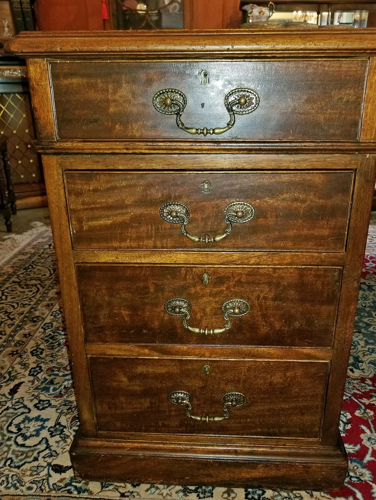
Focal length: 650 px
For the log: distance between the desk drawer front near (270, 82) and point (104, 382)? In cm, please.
48 cm.
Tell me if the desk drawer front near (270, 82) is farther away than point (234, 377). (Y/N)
N.
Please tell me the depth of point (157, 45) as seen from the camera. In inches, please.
30 in.
